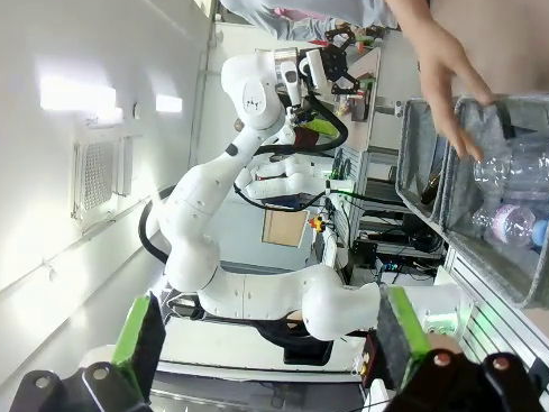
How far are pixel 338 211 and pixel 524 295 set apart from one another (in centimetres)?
211.3

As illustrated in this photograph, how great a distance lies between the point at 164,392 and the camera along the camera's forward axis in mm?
3263

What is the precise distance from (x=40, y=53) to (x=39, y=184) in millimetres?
771

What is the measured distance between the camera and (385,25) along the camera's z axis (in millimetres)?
1063

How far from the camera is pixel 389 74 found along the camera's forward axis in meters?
2.287

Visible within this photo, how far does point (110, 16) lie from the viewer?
2.699 meters

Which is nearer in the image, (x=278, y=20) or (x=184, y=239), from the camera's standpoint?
(x=184, y=239)

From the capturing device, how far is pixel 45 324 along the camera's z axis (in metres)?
2.207

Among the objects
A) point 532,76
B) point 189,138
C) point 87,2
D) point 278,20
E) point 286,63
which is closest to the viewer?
point 532,76

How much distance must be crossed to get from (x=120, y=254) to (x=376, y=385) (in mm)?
2804

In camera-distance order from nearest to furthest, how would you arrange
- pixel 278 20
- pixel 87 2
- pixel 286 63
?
pixel 286 63 < pixel 278 20 < pixel 87 2

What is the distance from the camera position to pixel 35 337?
209.9 centimetres

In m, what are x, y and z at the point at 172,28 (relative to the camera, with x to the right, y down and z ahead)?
(-1.124, -1.961, 4.102)

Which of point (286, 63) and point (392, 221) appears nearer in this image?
point (286, 63)

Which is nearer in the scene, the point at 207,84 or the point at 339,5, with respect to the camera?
the point at 339,5

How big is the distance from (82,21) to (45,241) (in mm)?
1468

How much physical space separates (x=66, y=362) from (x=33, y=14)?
90.20 inches

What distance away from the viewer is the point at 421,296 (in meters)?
0.941

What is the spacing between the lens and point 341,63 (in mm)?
841

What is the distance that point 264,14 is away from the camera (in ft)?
3.973

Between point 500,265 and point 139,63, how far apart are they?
3.542m

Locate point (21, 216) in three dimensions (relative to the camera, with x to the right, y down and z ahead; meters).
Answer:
(-1.401, 0.068, 1.956)

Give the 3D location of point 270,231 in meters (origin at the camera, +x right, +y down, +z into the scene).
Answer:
(-0.034, 0.202, 3.161)
